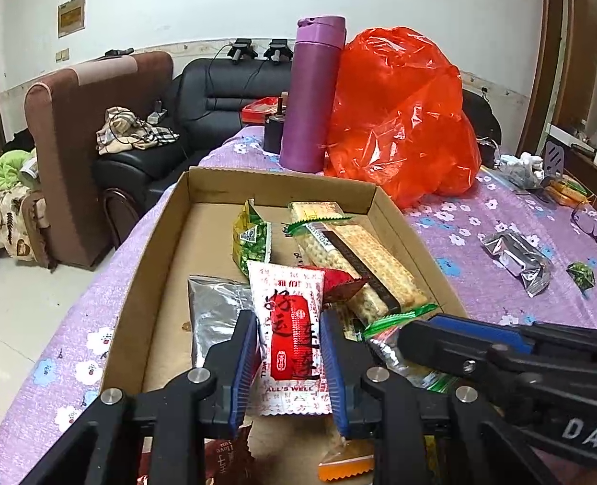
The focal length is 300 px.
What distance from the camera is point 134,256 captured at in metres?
0.23

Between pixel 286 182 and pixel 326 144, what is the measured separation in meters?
0.13

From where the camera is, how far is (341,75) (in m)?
0.38

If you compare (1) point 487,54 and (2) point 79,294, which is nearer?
(2) point 79,294

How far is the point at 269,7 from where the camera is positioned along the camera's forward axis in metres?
1.28

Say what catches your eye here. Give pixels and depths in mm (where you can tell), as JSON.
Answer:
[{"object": "purple flask", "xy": [311, 96], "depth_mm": 348}, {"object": "shallow cardboard box", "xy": [156, 254], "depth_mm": 196}, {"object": "orange plastic bag", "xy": [399, 120], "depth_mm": 322}, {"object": "silver pouch", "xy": [213, 316], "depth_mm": 157}, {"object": "small green packet", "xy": [579, 273]}, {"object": "long cracker pack", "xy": [356, 254], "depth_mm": 193}]

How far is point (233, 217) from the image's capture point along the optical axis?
11.05 inches

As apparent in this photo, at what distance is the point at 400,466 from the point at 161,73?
1.85 metres

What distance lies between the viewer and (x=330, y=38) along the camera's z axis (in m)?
0.31

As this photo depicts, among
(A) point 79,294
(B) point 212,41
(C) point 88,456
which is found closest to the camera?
(C) point 88,456

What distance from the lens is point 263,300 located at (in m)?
0.12

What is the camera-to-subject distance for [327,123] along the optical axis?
0.38 meters

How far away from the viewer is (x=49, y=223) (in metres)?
1.01

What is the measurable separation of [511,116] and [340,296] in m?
2.11

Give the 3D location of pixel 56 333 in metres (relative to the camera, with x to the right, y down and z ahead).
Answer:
(-0.175, 0.067, 0.153)

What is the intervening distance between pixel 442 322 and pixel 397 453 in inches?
3.88

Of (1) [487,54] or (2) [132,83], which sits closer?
(2) [132,83]

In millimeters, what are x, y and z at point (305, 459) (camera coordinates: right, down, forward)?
(5, 111, 121)
